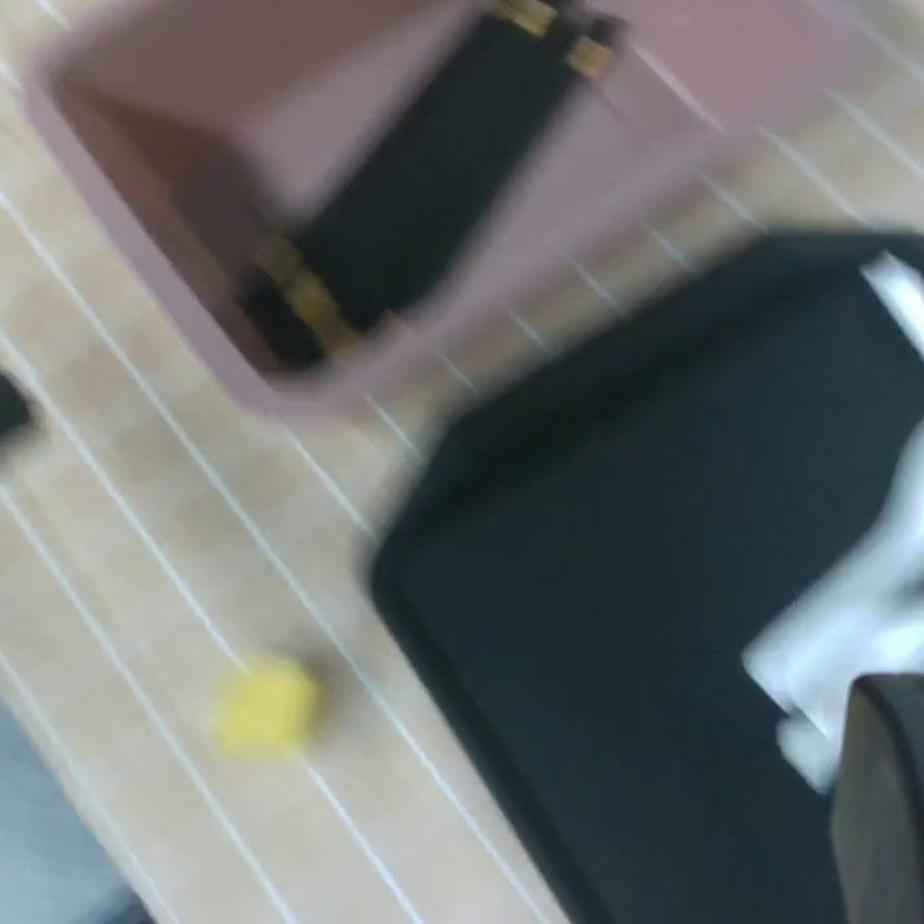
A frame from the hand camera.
For a robot that picked up the tray seen at 642,561, which way would it carry it to reach the small yellow block seen at 266,706, left or right in the frame? -> left
Robot gripper fingers open to 20 mm: is the small yellow block seen at 266,706 narrow enough to fit between them? Write 1 for yes and 0 for no. -> 0
The tray seen at 642,561 doesn't move. Which direction in the frame, up or down, does the small yellow block seen at 266,706 have to travel to reach it? -> up
